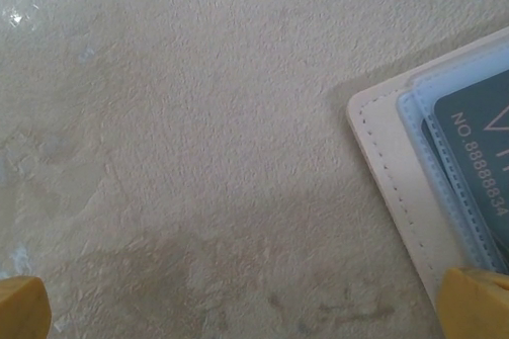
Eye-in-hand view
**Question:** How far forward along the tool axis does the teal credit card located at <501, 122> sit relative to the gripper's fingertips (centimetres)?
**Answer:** 1.4 centimetres.

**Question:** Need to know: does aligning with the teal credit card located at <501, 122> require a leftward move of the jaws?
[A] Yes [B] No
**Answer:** B

